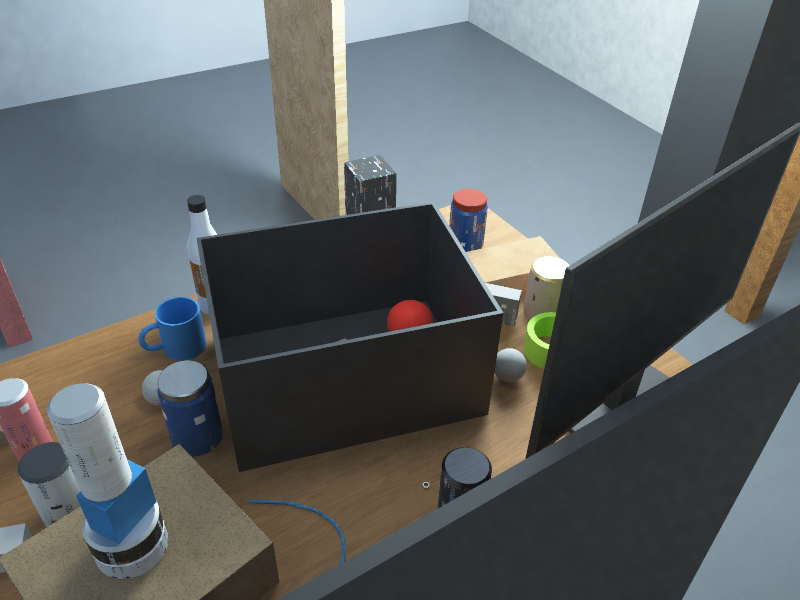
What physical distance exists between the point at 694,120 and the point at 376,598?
6.832ft

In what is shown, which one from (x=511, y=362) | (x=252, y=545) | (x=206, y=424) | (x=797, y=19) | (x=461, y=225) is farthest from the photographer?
(x=797, y=19)

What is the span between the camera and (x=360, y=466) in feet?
3.639

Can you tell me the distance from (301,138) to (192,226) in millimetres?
1472

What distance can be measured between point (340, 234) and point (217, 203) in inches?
70.28

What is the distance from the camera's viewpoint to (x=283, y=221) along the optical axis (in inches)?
110.70

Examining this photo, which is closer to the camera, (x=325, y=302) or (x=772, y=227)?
(x=325, y=302)

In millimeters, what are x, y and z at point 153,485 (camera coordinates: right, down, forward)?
(-322, 242, 963)

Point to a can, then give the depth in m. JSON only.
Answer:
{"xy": [90, 441], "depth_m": 0.722}

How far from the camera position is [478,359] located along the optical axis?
3.601 feet

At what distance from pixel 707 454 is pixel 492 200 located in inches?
78.02

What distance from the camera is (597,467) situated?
0.862 metres

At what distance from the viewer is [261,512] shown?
3.429ft

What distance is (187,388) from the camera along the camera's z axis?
1038mm

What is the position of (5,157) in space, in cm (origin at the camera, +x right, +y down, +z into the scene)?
(-167.4, -60.5, 313.1)

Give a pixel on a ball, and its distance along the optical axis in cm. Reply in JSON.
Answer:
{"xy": [510, 365], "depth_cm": 121.0}

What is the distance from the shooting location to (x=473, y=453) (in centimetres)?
98.0

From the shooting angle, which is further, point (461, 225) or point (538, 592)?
point (461, 225)

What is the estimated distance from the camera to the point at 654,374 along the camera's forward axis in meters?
1.255
